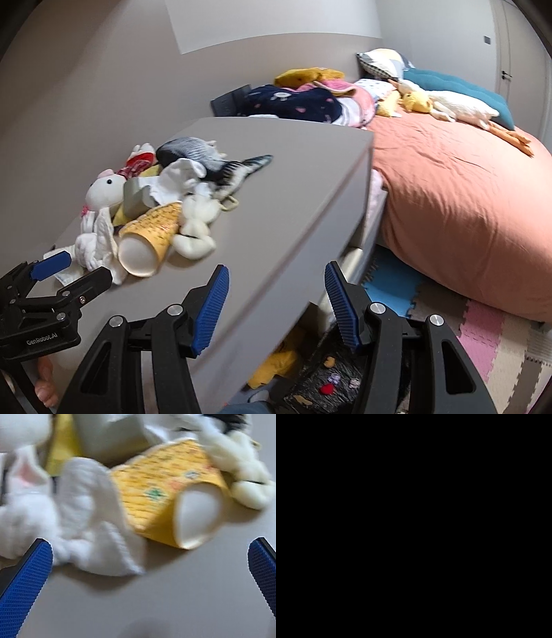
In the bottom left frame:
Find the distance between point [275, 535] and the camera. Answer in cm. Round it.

about 18 cm

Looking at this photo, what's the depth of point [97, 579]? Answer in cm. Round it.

about 17 cm

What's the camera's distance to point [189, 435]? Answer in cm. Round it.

about 23 cm

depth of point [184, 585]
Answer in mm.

about 166 mm

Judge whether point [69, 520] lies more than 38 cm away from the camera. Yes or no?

no

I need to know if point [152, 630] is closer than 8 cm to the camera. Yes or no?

no

